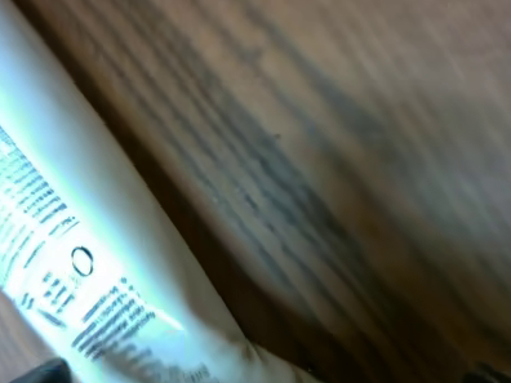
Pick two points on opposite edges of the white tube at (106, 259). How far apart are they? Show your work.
Real size ≈ 4.2 cm
Edge pixels: (34, 325), (161, 210)
Size in pixels = √((161 − 34)² + (325 − 210)²) = 171 px
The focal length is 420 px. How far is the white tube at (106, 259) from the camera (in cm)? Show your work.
Distance = focal length × real size ÷ size in pixels = 420 × 4.2 ÷ 171 = 10.3 cm
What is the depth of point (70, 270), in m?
0.096
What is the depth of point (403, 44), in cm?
11.3
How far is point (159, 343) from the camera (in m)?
0.094
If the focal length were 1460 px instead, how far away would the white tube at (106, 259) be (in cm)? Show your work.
Distance = focal length × real size ÷ size in pixels = 1460 × 4.2 ÷ 171 = 35.9 cm
